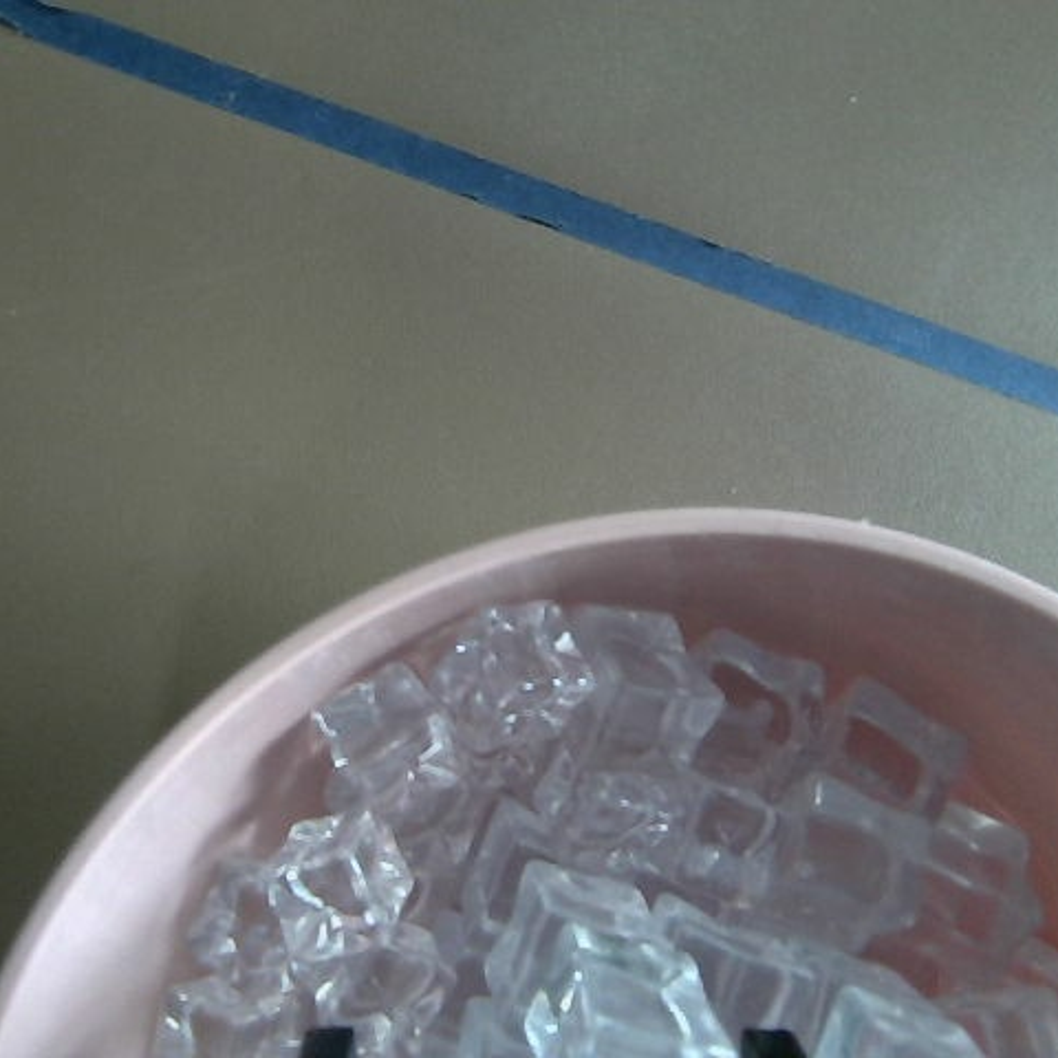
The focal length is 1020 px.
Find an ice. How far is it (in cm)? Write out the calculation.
Location: (889, 750)
Opposite edges: (833, 719), (953, 779)
Span in pixels = sqrt((953 - 833)^2 + (779 - 719)^2) = 134 px
True span ≈ 2.4 cm
Distance = focal length * true span / span in pixels = 1020 * 2.4 / 134 = 18.3 cm
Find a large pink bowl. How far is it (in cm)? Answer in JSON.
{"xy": [1052, 693], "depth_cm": 15.6}
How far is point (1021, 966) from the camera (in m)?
0.180
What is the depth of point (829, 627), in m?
0.175
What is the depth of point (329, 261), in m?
0.234
